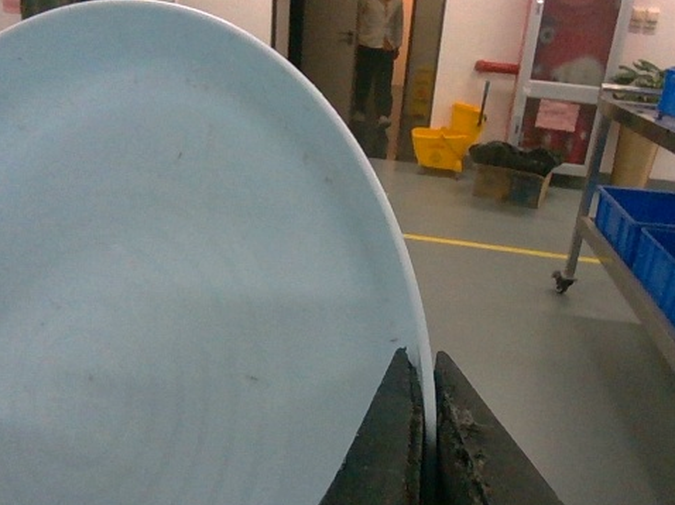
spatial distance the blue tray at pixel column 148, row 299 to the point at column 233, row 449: 40 millimeters.
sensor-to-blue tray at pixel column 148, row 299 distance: 135 millimeters.
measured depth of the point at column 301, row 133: 113 millimeters.
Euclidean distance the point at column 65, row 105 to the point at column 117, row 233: 37 millimeters.
